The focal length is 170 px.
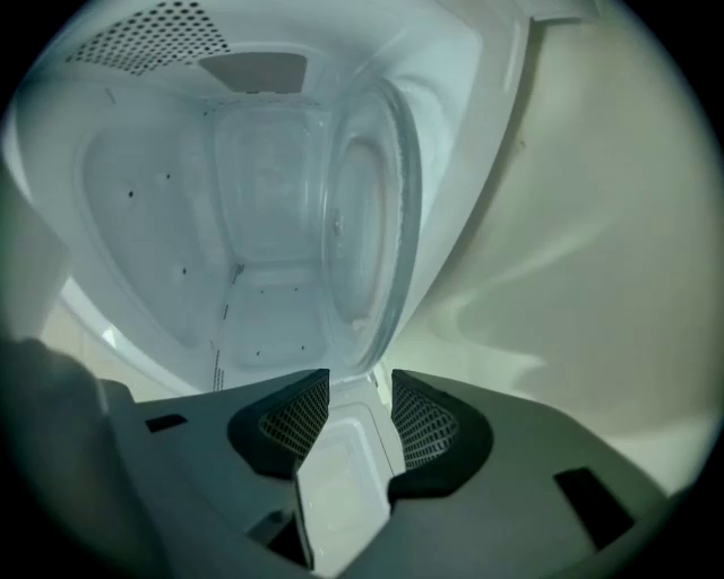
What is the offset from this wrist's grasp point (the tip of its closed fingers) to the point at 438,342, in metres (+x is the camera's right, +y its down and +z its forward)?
(0.068, -0.010, 0.019)

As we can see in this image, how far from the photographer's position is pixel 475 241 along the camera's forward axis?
89 mm

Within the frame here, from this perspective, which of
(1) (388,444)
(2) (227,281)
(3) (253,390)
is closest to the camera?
(3) (253,390)

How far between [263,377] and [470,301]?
22.8 centimetres

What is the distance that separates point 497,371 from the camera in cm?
8.0

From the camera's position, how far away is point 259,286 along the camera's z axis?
300mm

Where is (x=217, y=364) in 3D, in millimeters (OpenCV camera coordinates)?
(-179, 96, 165)

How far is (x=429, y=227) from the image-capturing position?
3.10 inches

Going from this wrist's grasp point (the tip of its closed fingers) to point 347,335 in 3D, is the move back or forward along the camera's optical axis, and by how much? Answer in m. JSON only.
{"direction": "forward", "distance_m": 0.092}

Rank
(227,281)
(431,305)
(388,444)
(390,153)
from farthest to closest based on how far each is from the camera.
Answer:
(227,281), (388,444), (431,305), (390,153)

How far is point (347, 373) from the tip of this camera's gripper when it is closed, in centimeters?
11.3

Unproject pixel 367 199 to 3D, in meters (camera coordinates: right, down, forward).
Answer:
(0.005, -0.072, 0.131)

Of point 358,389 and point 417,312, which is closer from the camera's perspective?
point 417,312

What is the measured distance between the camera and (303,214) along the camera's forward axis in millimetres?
281

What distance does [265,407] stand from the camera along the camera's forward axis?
0.050 m

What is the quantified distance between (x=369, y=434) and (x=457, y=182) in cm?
24.5

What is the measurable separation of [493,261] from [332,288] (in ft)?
0.682

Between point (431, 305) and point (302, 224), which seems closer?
point (431, 305)

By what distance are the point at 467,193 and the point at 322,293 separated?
0.269 meters

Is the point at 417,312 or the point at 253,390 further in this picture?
the point at 417,312

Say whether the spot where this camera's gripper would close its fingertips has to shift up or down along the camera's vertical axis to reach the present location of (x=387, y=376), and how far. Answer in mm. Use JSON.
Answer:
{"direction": "down", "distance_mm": 61}

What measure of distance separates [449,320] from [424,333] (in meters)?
0.030

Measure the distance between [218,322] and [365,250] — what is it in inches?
9.10

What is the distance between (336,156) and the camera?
186 mm

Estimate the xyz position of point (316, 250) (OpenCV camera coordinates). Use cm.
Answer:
(-9.2, -7.6, 33.8)

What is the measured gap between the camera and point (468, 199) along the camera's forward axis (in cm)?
6.7

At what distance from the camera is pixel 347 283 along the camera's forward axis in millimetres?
189
